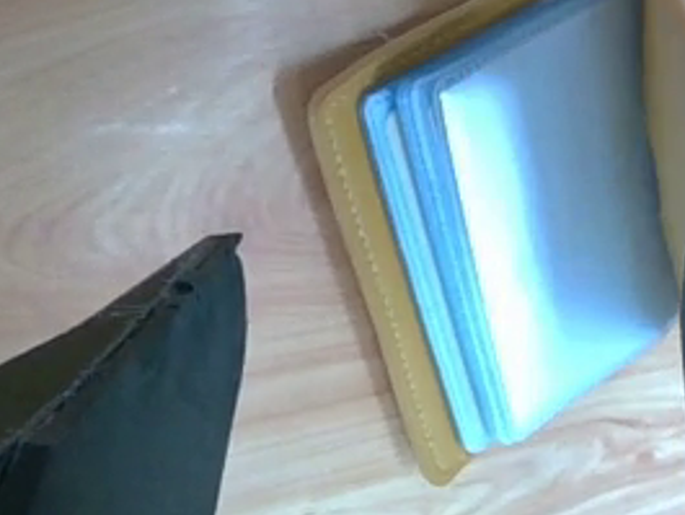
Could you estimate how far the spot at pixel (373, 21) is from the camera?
21.6 cm

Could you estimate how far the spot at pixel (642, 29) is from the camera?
23.3 cm

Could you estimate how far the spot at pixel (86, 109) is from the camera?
19.8 cm

